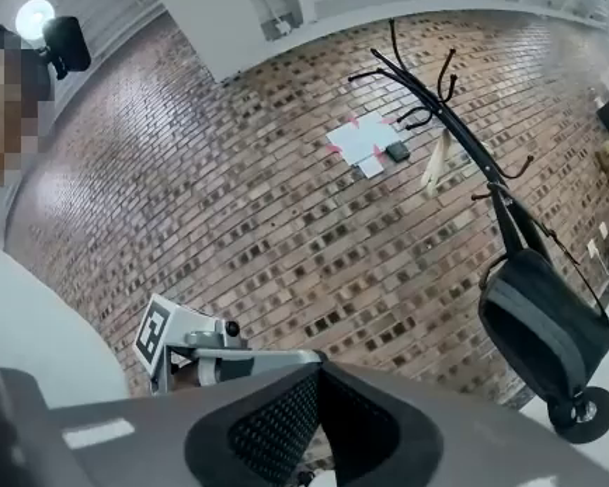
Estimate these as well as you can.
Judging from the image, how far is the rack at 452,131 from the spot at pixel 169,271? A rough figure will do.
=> 55in
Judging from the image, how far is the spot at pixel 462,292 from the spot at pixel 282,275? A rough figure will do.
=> 31in
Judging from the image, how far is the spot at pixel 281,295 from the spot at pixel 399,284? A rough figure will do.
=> 20in
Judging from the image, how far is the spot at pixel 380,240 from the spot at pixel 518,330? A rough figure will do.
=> 23in
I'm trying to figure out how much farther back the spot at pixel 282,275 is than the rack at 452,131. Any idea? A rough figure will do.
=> 13in
